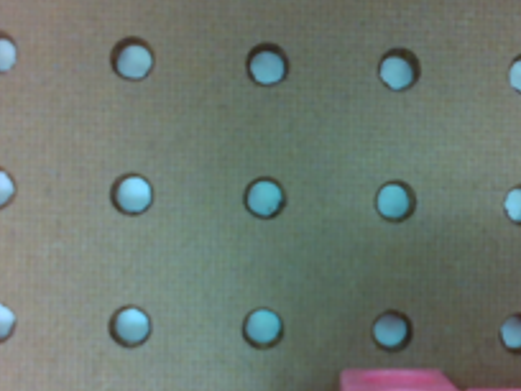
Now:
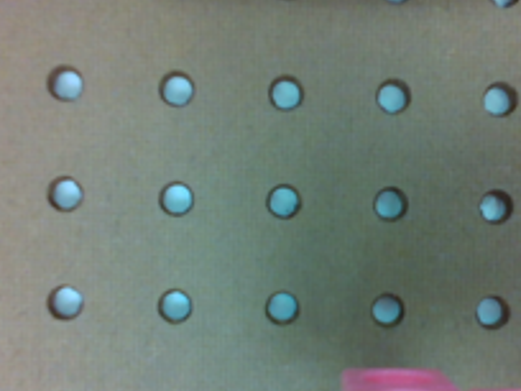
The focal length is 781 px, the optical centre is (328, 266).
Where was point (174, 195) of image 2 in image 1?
[130, 190]
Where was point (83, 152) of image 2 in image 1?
[16, 136]
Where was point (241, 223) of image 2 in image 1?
[212, 224]
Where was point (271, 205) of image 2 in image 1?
[250, 202]
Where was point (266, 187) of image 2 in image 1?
[243, 181]
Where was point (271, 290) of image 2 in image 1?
[250, 306]
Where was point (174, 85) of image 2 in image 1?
[130, 55]
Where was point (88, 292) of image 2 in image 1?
[21, 309]
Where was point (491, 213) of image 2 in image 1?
[518, 212]
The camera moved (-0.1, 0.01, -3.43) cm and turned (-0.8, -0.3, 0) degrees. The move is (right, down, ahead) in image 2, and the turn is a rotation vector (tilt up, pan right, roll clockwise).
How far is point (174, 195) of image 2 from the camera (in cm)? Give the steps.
Same point in image 1: (130, 190)
Lens distortion: small
Corrected for the turn = (130, 190) rotated by (0.8, 0.3, 0) degrees = (134, 179)
Parallax in x = 134 - 174 = -40 px
Pixels from centre = 134 - 328 = -194 px
Depth = (focal length × move right - pixels from centre × move ahead) / parallax = (781 × (-0.1) - (-194) × (-3.43)) / (-40) = (-78.1 - 665.42) / (-40) = -743.52 / (-40) = 18.6 cm
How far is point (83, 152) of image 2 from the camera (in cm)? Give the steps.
Same point in image 1: (16, 136)
Lens distortion: small
Corrected for the turn = (16, 136) rotated by (0.8, 0.3, 0) degrees = (20, 125)
Parallax in x = 20 - 83 = -63 px
Pixels from centre = 20 - 328 = -308 px
Depth = (focal length × move right - pixels from centre × move ahead) / parallax = (781 × (-0.1) - (-308) × (-3.43)) / (-63) = (-78.1 - 1056.44) / (-63) = -1134.54 / (-63) = 18.0 cm
